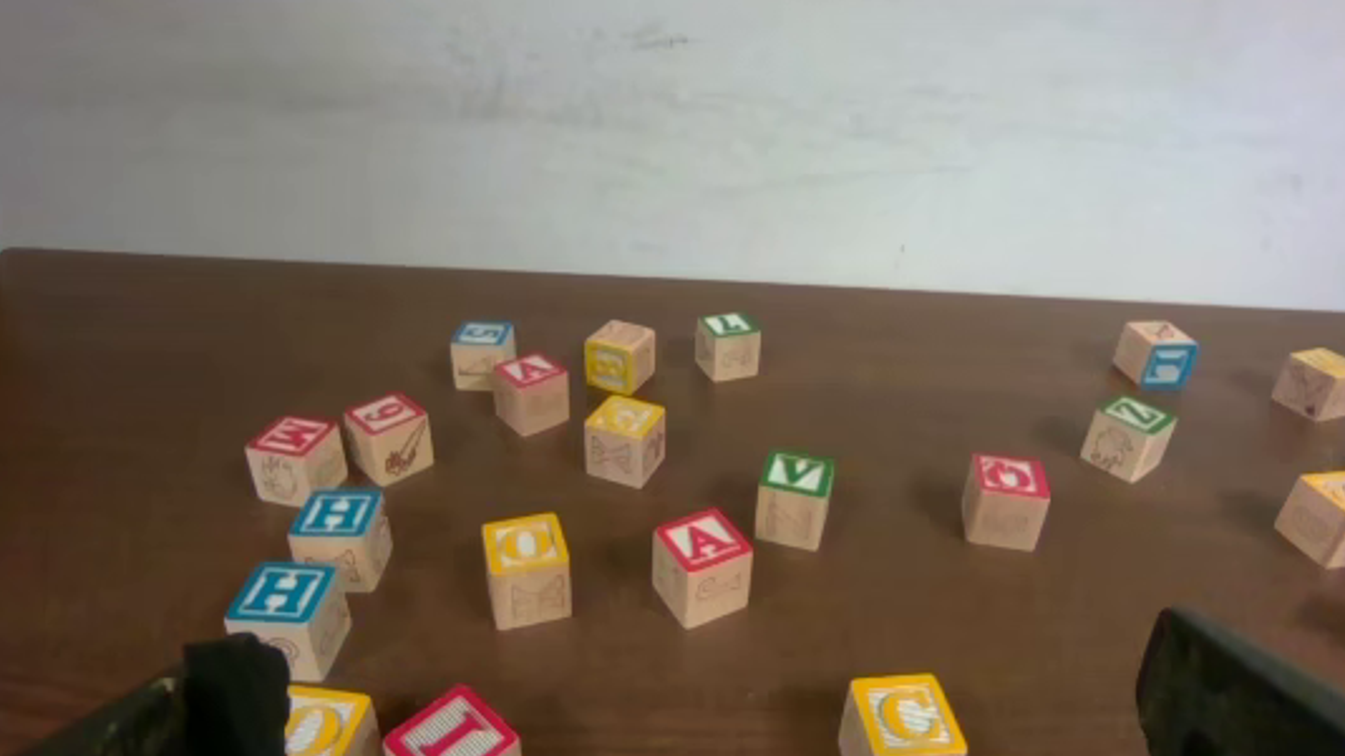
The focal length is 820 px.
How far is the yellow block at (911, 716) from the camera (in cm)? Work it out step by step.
Real size ≈ 2.9 cm
Opposite edges: (862, 720), (950, 713)
Size in the image = √((950 − 862)² + (720 − 713)²) = 88 px
Distance from the camera = focal length × real size / size in the image = 820 × 2.9 / 88 = 27.0 cm
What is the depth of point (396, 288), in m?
0.60
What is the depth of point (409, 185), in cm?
60.4
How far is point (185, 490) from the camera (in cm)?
39.1
